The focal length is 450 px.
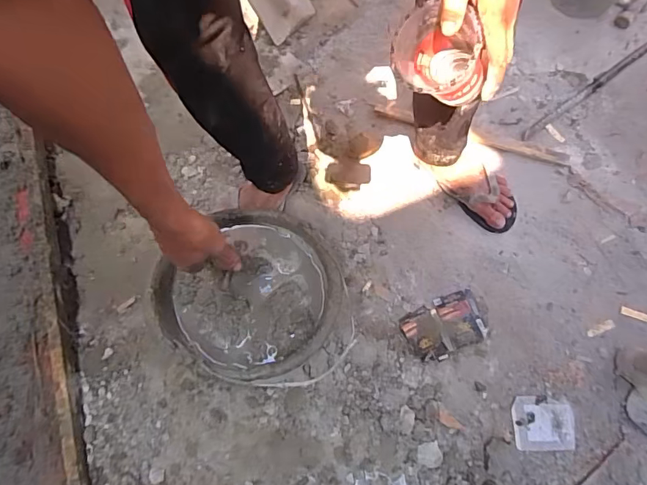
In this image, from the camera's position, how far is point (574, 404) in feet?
2.44

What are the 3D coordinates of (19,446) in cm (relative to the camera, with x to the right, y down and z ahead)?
(-46.6, 31.8, 73.3)

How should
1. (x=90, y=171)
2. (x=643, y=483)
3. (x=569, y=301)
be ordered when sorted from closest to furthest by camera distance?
(x=643, y=483)
(x=569, y=301)
(x=90, y=171)

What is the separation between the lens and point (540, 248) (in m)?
0.86

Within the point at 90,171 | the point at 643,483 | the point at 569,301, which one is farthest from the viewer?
the point at 90,171

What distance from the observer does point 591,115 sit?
968 mm

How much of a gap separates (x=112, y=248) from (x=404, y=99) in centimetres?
69.2

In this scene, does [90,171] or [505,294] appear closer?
[505,294]

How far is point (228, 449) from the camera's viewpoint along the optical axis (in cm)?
72.7

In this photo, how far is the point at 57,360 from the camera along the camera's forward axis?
0.77 m

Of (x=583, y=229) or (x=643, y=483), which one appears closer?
(x=643, y=483)

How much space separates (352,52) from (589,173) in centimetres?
62.5

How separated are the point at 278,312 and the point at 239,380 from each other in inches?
4.81

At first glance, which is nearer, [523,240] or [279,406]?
[279,406]

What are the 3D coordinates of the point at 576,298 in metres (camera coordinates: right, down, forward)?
(0.490, 0.108, 0.816)

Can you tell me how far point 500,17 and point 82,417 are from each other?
2.668 ft

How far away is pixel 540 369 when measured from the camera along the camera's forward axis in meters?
0.78

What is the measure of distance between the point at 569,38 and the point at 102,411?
4.201ft

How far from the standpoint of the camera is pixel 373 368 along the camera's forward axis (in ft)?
2.63

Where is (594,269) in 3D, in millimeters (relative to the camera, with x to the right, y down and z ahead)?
(534, 52, 830)

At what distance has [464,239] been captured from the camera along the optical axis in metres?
0.89

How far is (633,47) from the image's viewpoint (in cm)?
102.8

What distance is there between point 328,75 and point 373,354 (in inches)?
27.05
